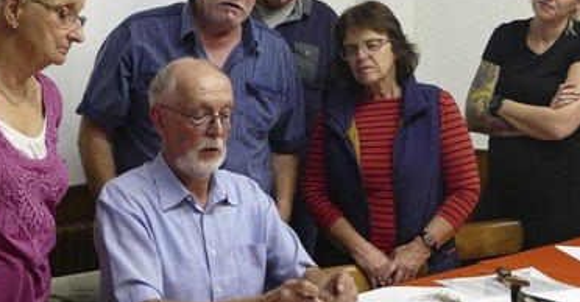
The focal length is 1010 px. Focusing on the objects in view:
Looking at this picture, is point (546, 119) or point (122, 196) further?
point (546, 119)

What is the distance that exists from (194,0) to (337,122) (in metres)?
0.56

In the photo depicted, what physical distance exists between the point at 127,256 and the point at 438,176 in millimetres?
1220

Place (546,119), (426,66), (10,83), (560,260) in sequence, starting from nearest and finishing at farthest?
(10,83)
(560,260)
(546,119)
(426,66)

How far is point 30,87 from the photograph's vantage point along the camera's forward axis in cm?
229

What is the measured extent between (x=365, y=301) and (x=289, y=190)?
0.87m

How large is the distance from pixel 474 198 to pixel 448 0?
7.36 ft

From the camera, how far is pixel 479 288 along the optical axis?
2.47 metres

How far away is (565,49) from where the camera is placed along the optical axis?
3.45 meters

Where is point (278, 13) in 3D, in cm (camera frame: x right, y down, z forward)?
(-4, -48, 348)

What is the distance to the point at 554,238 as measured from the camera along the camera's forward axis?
345cm

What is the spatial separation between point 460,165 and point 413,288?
2.28ft

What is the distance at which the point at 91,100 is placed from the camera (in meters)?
2.89

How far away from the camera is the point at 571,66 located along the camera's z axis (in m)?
3.42

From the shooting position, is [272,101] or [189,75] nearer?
[189,75]

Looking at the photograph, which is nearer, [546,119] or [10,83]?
[10,83]

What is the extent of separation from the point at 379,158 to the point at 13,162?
47.8 inches

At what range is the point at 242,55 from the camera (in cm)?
298

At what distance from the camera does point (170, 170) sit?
229 centimetres

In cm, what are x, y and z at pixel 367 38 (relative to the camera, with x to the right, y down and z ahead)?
(22, -33, 295)

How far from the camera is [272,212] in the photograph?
2444mm

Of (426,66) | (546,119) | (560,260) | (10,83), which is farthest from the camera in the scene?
(426,66)

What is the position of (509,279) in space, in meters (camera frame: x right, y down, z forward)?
(0.51, 0.30, 2.37)
